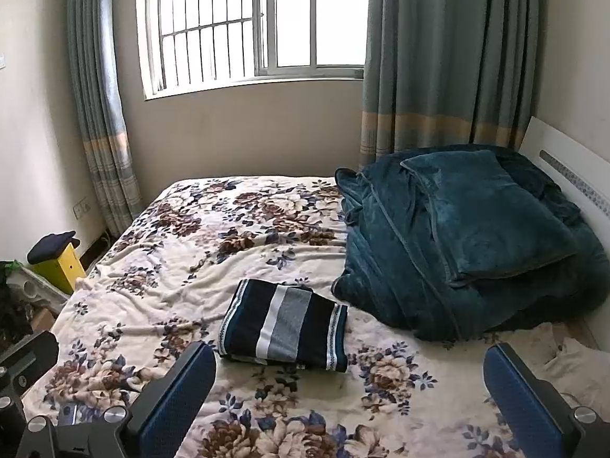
Q1. Is the striped garment @ (286, 326) too wide to fit between gripper fingers that open to 80 cm? True or false?
A1. false

Q2. where is the beige cloth @ (588, 376) relative to the striped garment @ (286, 326) in camera left/right, up/down, forward/back terms?
A2. right 84.8 cm; down 15.1 cm; back 16.7 cm

